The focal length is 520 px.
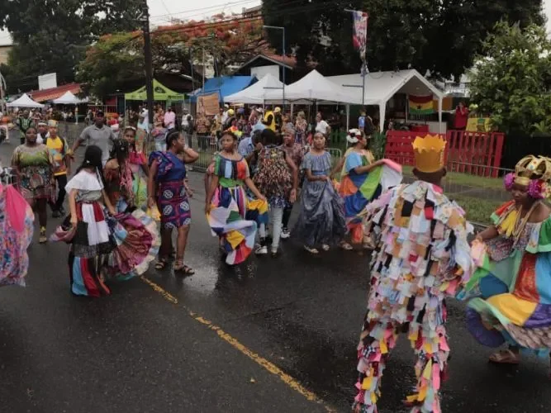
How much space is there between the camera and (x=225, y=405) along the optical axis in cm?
355

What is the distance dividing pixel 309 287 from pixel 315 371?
6.36 feet

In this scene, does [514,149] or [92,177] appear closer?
[92,177]

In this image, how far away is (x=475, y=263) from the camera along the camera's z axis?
3202mm

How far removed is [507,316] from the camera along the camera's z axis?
3769 millimetres

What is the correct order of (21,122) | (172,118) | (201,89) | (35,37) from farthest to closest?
(35,37) → (201,89) → (172,118) → (21,122)

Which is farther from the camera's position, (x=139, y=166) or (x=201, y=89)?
(x=201, y=89)

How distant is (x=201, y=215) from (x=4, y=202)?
492 cm

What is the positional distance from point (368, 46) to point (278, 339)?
18.5 metres

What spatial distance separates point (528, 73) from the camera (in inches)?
556

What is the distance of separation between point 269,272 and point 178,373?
264cm

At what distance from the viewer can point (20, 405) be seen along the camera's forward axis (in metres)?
3.51

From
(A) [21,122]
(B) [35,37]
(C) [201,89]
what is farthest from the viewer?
(B) [35,37]

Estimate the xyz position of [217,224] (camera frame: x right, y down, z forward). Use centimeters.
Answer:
(-71, 22, 637)

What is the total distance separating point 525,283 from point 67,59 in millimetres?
63485

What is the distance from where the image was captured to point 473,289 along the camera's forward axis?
418 cm

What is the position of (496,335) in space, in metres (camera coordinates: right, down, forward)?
(1.66, 0.97, 3.97)

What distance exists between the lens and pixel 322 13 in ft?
76.9

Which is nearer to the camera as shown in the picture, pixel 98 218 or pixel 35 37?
pixel 98 218

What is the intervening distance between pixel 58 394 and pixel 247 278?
2.89 meters

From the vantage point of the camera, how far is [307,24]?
24.2 m

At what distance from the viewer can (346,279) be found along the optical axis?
6.29 metres

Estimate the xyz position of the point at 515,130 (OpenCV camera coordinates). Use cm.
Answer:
(653, -208, 1441)
